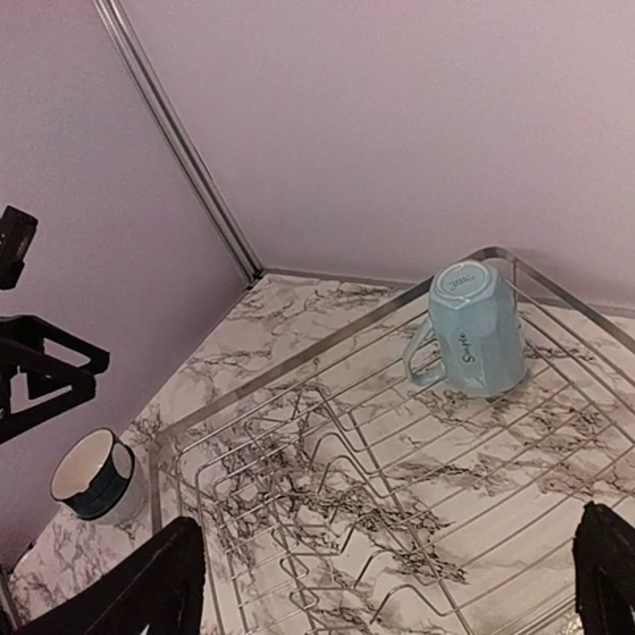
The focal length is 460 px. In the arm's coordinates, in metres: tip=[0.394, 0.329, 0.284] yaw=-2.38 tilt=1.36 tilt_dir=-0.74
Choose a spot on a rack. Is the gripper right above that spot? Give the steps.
Rack: at (364, 502)
Where the gripper would land: below the image
Gap right in the image ≈ -0.110 m
Gap up in the image ≈ 0.166 m
Image right, in the arm's axes = (cos(yaw), sin(yaw)) = (cos(-2.38), sin(-2.38)) = (-0.724, -0.690)
Image up, in the arm's axes = (-sin(yaw), cos(yaw)) = (0.690, -0.724)
Move = gap right × image right + gap up × image up = -0.110 × (-0.724, -0.690) + 0.166 × (0.690, -0.724) = (0.194, -0.044) m
Goal = tip + move = (0.394, 0.329) + (0.194, -0.044) = (0.588, 0.285) m
Length of the move = √(0.194² + (-0.044)²) = 0.199 m
Lined up (within 0.02 m)? 0.199 ≥ 0.02, so no
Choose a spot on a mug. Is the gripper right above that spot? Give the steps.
Mug: at (474, 320)
Where the gripper would land: below the image
Gap right in the image ≈ 0.029 m
Gap up in the image ≈ 0.238 m
Image right, in the arm's axes = (cos(yaw), sin(yaw)) = (cos(-2.38), sin(-2.38)) = (-0.724, -0.690)
Image up, in the arm's axes = (-sin(yaw), cos(yaw)) = (0.690, -0.724)
Move = gap right × image right + gap up × image up = 0.029 × (-0.724, -0.690) + 0.238 × (0.690, -0.724) = (0.143, -0.192) m
Goal = tip + move = (0.394, 0.329) + (0.143, -0.192) = (0.537, 0.137) m
Length of the move = √(0.143² + (-0.192)²) = 0.239 m
Lined up (within 0.02 m)? 0.239 ≥ 0.02, so no
